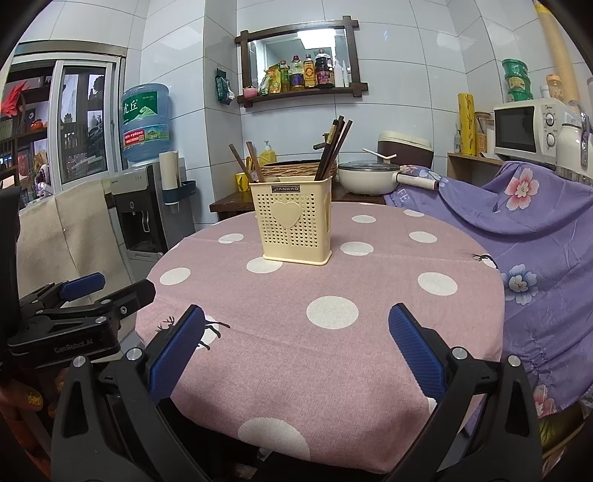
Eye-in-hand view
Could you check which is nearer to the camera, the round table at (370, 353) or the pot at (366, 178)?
The round table, by the look of it.
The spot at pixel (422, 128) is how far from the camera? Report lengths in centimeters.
I'd estimate 109.7cm.
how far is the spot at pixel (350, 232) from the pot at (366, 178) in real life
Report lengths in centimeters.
roughly 41.4cm
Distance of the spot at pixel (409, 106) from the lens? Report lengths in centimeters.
Roughly 106.5cm.
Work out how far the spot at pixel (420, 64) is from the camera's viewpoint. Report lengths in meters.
Estimated at 0.925m.
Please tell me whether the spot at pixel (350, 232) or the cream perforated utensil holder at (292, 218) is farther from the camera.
the spot at pixel (350, 232)
